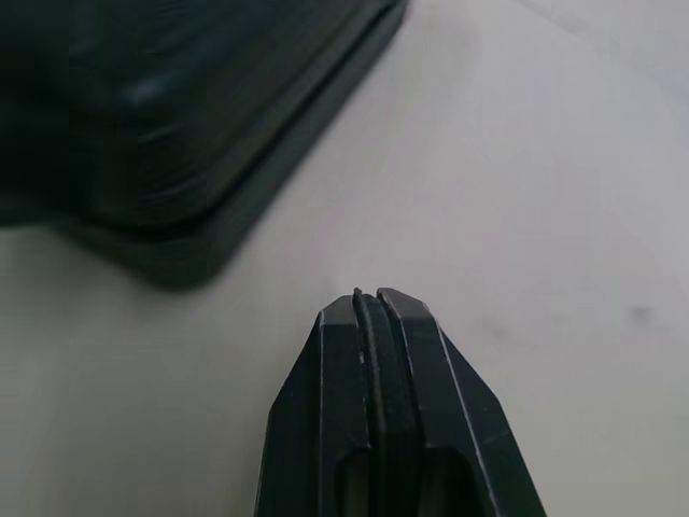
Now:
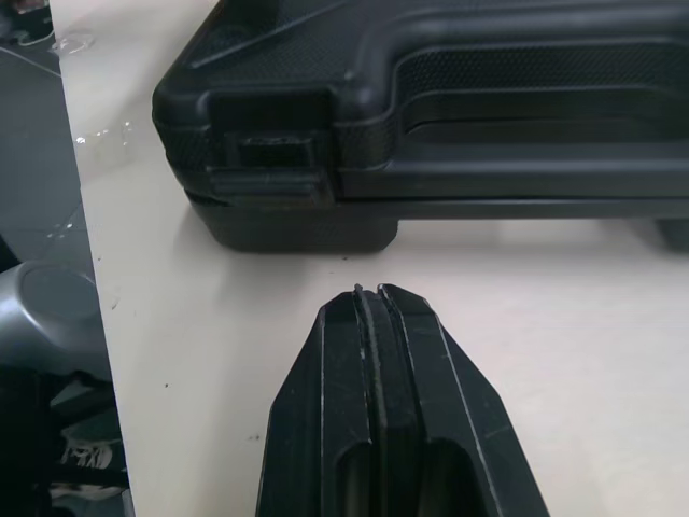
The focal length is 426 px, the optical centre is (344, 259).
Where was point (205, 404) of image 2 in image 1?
out of view
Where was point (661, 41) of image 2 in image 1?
out of view
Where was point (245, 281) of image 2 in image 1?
out of view
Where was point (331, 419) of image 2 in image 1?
on the gripper
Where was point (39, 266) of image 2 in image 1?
out of view
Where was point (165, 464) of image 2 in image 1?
out of view
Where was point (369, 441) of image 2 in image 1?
on the gripper
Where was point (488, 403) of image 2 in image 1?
on the gripper
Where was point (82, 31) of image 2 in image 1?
out of view
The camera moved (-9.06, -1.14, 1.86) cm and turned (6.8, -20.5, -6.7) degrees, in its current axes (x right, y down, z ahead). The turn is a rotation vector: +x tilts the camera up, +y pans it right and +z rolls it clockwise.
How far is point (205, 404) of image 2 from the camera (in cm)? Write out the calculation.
Same point in image 1: out of view, so can't triangulate
Estimated depth ≈ 12.9 cm
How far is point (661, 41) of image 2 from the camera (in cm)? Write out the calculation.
Same point in image 1: out of view, so can't triangulate
Estimated depth ≈ 12.3 cm
